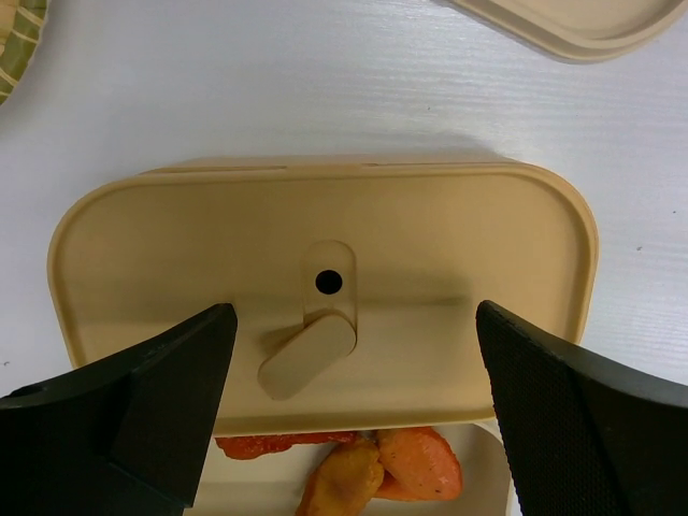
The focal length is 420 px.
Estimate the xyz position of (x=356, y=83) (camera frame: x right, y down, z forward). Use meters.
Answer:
(0.003, -0.072, 0.171)

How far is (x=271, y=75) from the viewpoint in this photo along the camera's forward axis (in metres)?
0.170

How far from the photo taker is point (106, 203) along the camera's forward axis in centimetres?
13.6

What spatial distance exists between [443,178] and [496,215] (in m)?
0.023

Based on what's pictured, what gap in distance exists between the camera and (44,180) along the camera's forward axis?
0.183m

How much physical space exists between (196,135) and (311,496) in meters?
0.191

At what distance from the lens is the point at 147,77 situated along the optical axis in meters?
0.169

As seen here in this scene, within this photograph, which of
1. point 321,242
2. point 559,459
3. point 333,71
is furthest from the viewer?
point 333,71

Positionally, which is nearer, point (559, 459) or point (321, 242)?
point (559, 459)

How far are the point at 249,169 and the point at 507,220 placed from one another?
89 millimetres

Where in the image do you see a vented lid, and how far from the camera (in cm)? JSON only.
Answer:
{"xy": [324, 226], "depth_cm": 14.3}

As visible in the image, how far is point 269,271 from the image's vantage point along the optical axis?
0.148 meters

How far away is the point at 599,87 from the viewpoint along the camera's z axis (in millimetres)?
173

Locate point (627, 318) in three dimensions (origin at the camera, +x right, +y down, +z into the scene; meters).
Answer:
(0.141, 0.031, 0.212)

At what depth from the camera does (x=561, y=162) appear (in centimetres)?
18.3

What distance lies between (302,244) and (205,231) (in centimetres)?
3.3

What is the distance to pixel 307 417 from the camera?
0.168 metres

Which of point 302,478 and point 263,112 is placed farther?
point 302,478
